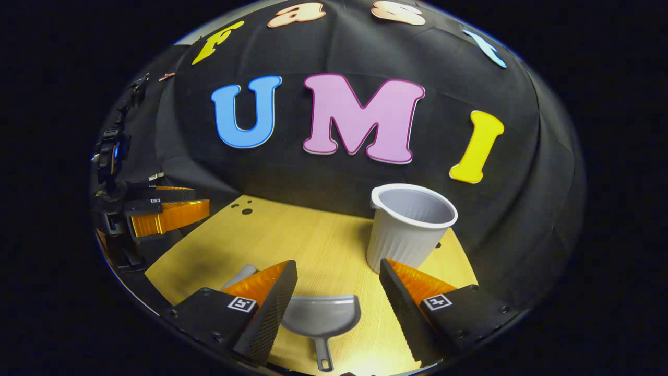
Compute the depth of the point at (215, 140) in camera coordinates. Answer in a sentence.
The camera sees the point at (215, 140) at a depth of 50.6 centimetres.
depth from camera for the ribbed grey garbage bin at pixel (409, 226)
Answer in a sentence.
The distance between the lens and the ribbed grey garbage bin at pixel (409, 226) is 30.2 centimetres.
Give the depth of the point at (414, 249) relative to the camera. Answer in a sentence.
Measured from the camera, the point at (414, 249) is 32.8 centimetres away.
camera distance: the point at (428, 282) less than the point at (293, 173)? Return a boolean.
True
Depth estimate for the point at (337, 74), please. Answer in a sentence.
The camera sees the point at (337, 74) at a depth of 33.6 centimetres.
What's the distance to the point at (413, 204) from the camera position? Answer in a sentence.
The photo places the point at (413, 204) at a depth of 49.7 centimetres.
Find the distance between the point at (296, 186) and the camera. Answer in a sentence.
The distance between the lens and the point at (296, 186) is 61.8 centimetres.
